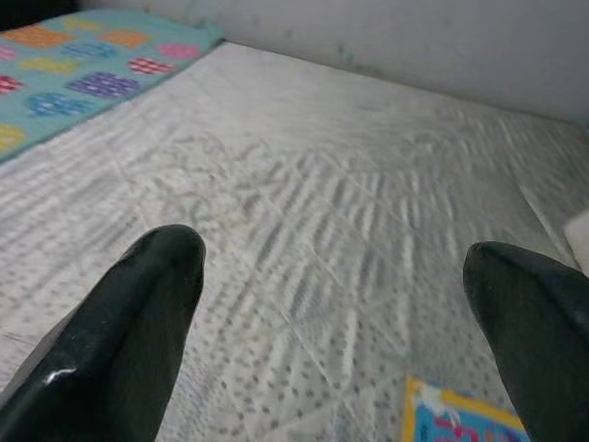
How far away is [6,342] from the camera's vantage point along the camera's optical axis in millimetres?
415

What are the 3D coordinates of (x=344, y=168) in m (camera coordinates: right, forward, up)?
(0.098, 0.812, 0.101)

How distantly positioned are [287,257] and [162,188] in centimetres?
24.1

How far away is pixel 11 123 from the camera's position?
0.76 meters

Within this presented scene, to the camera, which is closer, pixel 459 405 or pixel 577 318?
pixel 577 318

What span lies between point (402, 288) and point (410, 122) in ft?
2.12

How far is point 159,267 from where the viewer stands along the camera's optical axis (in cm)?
7.9

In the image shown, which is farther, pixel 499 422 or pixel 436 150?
pixel 436 150

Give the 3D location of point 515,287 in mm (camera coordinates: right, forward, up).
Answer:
(43, 80, -13)

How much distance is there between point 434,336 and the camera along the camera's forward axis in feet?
1.63

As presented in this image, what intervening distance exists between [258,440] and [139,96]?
2.648 feet

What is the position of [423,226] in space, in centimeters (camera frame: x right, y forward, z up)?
(21.5, 69.0, -0.9)

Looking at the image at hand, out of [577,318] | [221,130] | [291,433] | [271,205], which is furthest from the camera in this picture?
[221,130]

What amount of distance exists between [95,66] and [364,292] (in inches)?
35.29

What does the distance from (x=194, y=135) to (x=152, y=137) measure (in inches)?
3.07

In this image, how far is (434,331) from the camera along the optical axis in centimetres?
50.4

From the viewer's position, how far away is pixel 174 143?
0.79 m

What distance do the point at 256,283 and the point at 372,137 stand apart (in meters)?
0.56

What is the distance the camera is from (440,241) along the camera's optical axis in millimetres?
662

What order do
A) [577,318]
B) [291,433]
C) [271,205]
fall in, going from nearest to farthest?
[577,318], [291,433], [271,205]

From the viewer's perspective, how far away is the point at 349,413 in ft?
1.31

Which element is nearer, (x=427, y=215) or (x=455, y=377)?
(x=455, y=377)

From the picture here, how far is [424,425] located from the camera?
1.302ft
